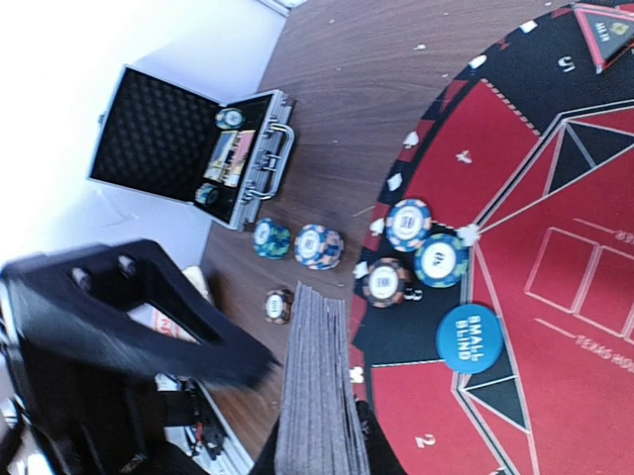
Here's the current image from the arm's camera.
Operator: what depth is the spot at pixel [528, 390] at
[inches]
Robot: about 6.7 inches
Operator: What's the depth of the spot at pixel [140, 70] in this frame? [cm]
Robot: about 46.7 centimeters
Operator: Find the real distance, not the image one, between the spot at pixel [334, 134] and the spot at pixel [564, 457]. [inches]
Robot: about 14.6 inches
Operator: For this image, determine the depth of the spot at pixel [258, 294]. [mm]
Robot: about 422 millimeters
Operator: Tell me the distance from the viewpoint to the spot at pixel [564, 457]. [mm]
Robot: about 137 millimeters
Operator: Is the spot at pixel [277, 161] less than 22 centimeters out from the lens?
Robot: no
